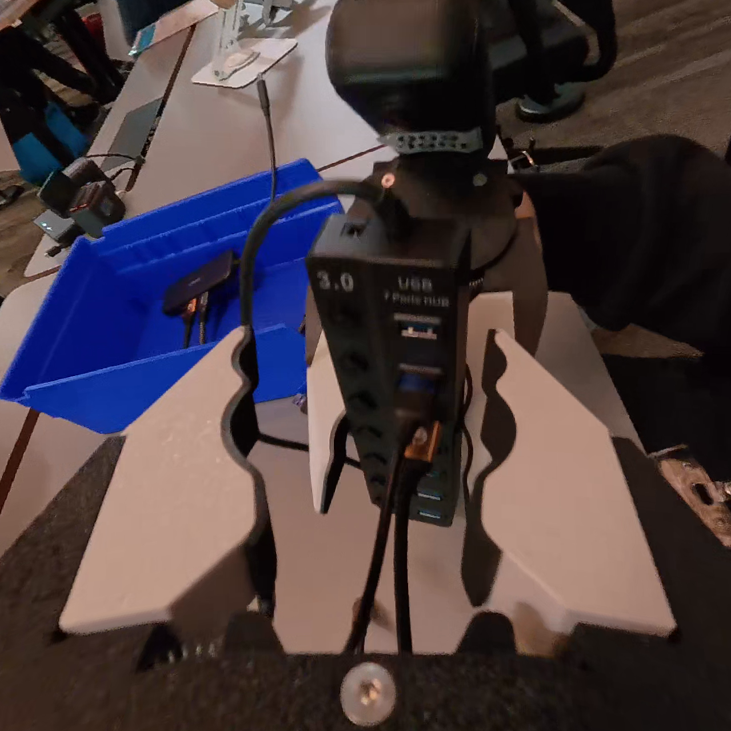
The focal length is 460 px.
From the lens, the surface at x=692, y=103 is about 1.519 meters away.
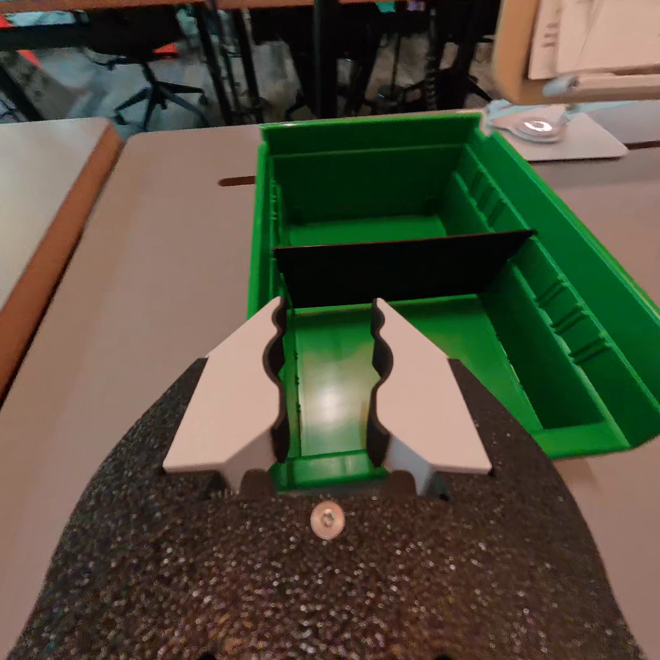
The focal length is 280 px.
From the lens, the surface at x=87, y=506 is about 0.055 meters away.
